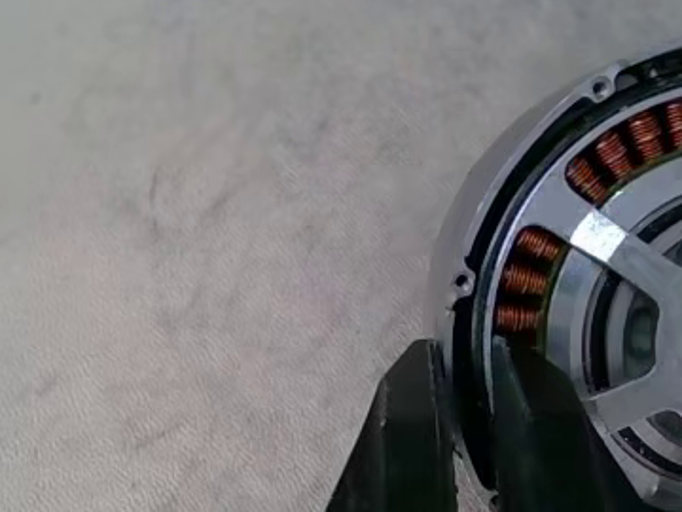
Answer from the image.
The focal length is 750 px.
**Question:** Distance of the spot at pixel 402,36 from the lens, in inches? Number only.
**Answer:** 5.4

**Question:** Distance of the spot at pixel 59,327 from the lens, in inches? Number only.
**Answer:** 4.9

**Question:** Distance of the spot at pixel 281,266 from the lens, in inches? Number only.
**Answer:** 5.0

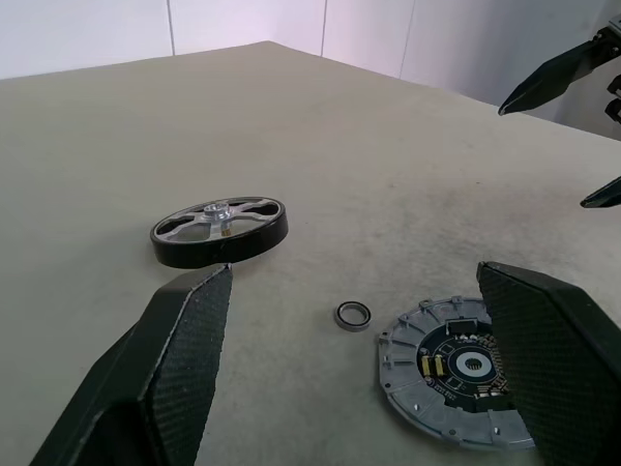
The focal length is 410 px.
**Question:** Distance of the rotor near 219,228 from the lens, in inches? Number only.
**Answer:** 8.7

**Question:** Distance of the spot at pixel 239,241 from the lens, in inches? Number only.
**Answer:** 7.9

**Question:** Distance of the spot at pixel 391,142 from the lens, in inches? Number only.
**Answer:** 15.5

